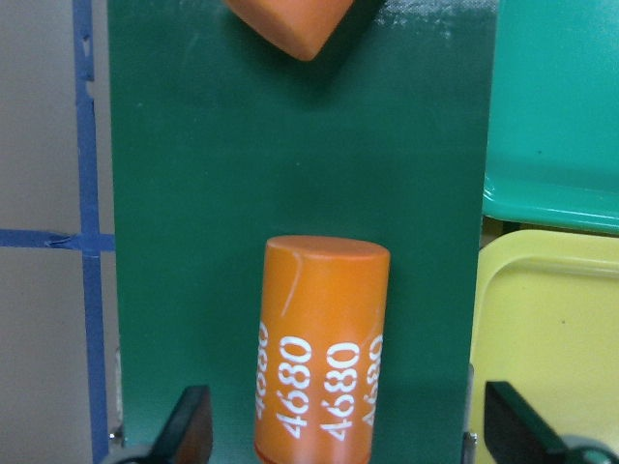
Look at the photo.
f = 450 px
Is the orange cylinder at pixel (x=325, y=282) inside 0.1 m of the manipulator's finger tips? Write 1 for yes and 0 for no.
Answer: 1
